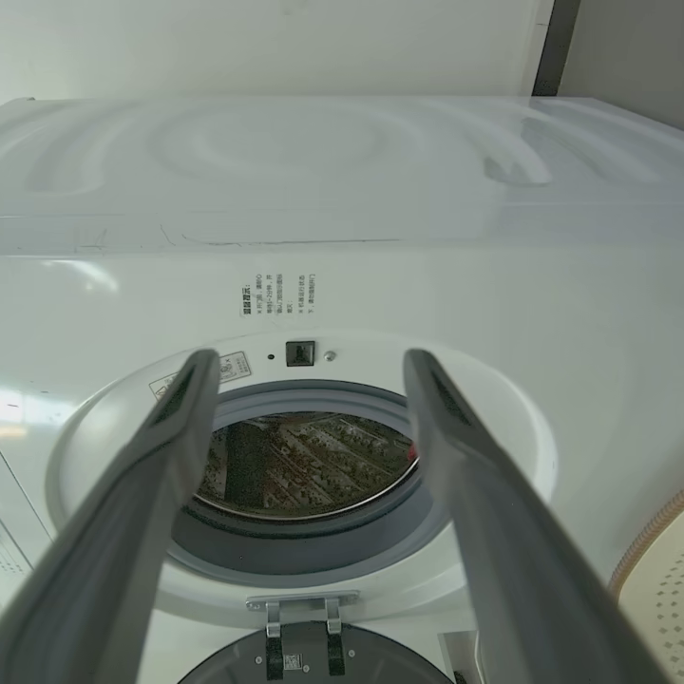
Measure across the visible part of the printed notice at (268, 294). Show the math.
Physical size: about 4.9 cm
Edges: (240, 294), (316, 294)
Size in the image = 316 - 240 = 76 px
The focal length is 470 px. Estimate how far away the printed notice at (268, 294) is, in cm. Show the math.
Depth = focal length * physical size / size in the image = 470 * 4.9 / 76 = 30.3 cm
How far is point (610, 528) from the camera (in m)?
0.523
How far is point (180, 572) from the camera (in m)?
0.545
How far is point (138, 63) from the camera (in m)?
0.745
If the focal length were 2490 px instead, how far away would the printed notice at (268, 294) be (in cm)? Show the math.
Depth = focal length * physical size / size in the image = 2490 * 4.9 / 76 = 160.5 cm
